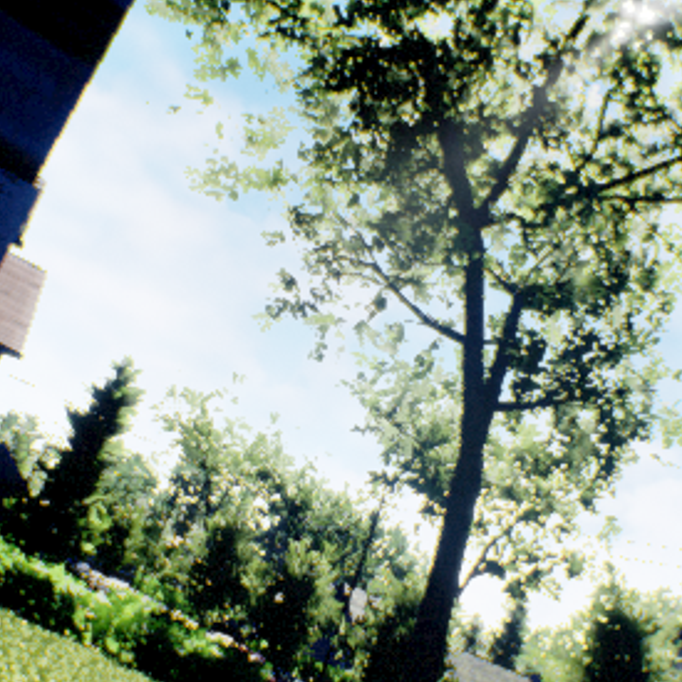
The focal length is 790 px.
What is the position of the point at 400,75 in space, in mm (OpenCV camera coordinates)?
(1069, -4812, 14754)

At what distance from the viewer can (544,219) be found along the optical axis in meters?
13.4

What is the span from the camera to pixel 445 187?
19.9 meters

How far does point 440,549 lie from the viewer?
48.7 ft

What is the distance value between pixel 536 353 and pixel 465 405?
3.49 m

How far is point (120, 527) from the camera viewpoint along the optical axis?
52.0m

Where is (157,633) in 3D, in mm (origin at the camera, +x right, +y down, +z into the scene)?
(-5817, 9283, 24542)

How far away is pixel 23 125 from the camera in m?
0.94

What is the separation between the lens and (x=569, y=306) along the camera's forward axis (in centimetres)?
2011

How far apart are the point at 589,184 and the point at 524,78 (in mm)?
2035

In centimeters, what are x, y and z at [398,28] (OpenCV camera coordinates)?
(99, -551, 1436)

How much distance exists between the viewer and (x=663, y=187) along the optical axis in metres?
14.1

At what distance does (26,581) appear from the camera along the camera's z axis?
2296cm

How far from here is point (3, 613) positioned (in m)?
20.6

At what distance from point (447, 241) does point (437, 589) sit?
35.2 feet
